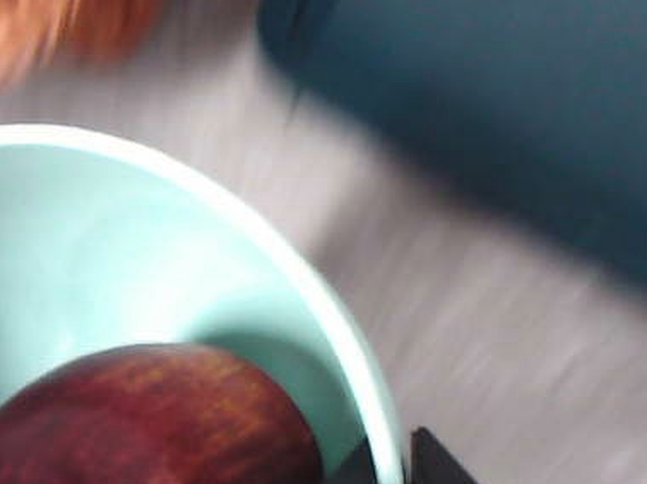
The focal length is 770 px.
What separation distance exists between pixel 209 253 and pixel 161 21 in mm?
150

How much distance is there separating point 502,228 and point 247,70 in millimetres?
101

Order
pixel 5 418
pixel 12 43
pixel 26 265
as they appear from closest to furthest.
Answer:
pixel 5 418 → pixel 26 265 → pixel 12 43

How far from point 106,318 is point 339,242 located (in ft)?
0.293

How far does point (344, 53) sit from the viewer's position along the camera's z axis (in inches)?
9.72

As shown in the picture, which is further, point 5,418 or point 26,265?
point 26,265

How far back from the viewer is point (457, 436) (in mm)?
213

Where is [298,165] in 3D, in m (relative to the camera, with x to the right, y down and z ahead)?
(-0.008, -0.024, 0.248)

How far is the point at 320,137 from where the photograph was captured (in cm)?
24.7

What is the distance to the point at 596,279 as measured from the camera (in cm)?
20.8

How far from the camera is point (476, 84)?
0.755 feet

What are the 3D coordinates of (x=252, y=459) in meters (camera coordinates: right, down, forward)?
(-0.011, 0.034, 0.120)

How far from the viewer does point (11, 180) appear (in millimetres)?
136

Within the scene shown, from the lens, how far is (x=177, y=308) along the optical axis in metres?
0.162

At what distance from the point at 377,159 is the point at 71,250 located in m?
0.109

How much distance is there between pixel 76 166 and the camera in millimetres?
130

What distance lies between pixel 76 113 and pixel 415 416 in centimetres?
15.8

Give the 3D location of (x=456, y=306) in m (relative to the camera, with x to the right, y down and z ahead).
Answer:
(0.039, 0.019, 0.221)

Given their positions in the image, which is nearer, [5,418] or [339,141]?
[5,418]

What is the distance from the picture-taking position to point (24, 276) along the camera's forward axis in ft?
0.515

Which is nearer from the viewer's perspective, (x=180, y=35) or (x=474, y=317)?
(x=474, y=317)

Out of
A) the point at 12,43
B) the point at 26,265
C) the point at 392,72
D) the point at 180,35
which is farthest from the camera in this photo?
the point at 180,35
